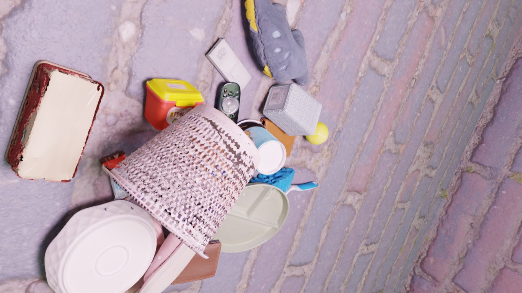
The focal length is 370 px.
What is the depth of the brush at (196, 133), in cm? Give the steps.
Edges: (161, 140), (232, 140)
True span parallel to the image plane ≈ 14.6 cm
Span in pixels = 232 - 161 = 71 px
Depth = focal length * true span / span in pixels = 370 * 14.6 / 71 = 76.1 cm
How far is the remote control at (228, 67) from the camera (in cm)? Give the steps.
Edges: (213, 45), (245, 86)
True span parallel to the image plane ≈ 10.9 cm
Span in pixels = sqrt((245 - 213)^2 + (86 - 45)^2) = 52 px
Depth = focal length * true span / span in pixels = 370 * 10.9 / 52 = 77.6 cm
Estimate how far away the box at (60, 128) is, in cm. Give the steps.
Edges: (71, 68), (34, 180)
True span parallel to the image plane ≈ 17.5 cm
Span in pixels = sqrt((71 - 34)^2 + (180 - 68)^2) = 118 px
Depth = focal length * true span / span in pixels = 370 * 17.5 / 118 = 54.9 cm
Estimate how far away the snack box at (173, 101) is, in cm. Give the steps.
Edges: (145, 101), (203, 101)
True span parallel to the image plane ≈ 10.7 cm
Span in pixels = 203 - 145 = 58 px
Depth = focal length * true span / span in pixels = 370 * 10.7 / 58 = 68.3 cm
